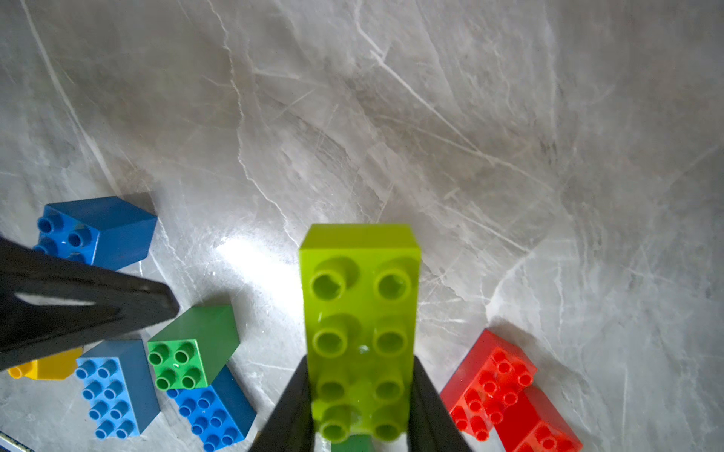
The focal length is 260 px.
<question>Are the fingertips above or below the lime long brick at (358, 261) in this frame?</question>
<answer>Below.</answer>
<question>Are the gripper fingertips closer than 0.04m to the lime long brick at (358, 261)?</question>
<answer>Nope.</answer>
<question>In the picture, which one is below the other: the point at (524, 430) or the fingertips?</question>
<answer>The point at (524, 430).</answer>
